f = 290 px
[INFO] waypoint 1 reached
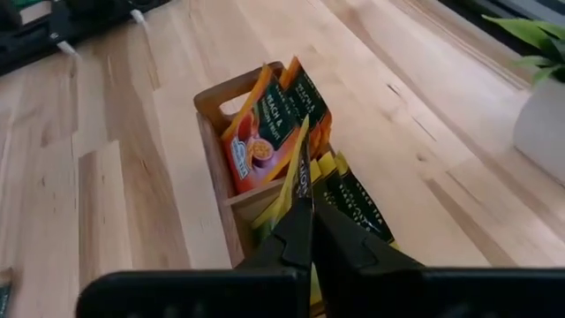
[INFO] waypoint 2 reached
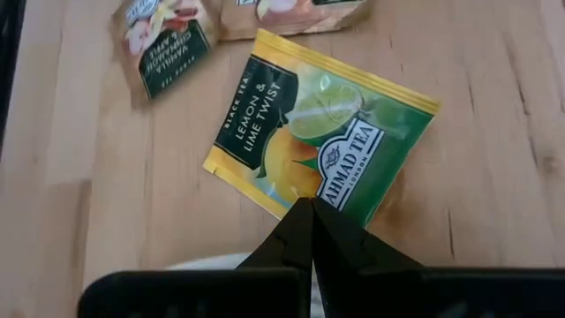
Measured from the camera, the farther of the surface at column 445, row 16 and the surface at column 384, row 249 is the surface at column 445, row 16.
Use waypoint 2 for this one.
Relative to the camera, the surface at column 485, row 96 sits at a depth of 0.09 metres.
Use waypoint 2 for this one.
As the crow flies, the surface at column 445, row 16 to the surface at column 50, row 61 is 0.20 metres.
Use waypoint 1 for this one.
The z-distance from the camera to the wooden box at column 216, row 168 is 0.19 metres.
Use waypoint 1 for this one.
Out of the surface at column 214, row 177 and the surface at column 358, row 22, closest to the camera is the surface at column 214, row 177.
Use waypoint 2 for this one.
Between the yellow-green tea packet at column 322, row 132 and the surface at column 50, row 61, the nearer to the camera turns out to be the yellow-green tea packet at column 322, row 132.
